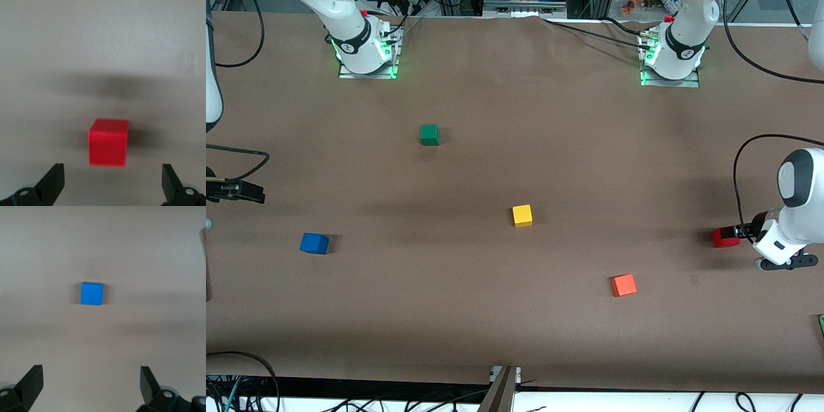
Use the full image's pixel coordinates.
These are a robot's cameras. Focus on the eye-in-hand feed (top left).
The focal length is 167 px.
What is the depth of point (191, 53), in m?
0.224
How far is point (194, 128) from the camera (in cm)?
25.1
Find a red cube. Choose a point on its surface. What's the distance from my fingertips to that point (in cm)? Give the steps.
Where the fingertips would meet: at (113, 167), depth: about 16.4 cm
Red cube: at (108, 143), depth: about 21.1 cm
Forward = object depth - fingertip depth = 21.1 - 16.4 = 4.7 cm
Right of the fingertips: about -1.0 cm
Down from the fingertips: about -1.4 cm
Straight-line distance = sqrt(forward^2 + right^2 + down^2) = sqrt(4.7^2 + (-1.0)^2 + (-1.4)^2) = 5.0 cm
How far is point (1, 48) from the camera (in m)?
0.233
